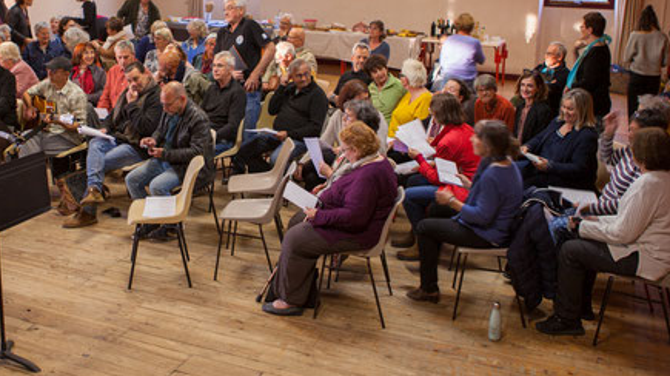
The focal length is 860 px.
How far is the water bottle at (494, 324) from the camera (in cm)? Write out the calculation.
Endpoints: (496, 302), (493, 341)
Real span ~ 23.1 cm
Span in the image = sqrt((496 - 493)**2 + (341 - 302)**2) = 39 px
Depth = focal length * real span / span in the image = 860 * 23.1 / 39 = 509.4 cm
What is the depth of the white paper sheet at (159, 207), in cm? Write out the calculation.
Endpoints: (143, 207), (176, 207)
Real span ~ 22.5 cm
Span in the image = 176 - 143 = 33 px
Depth = focal length * real span / span in the image = 860 * 22.5 / 33 = 586.4 cm
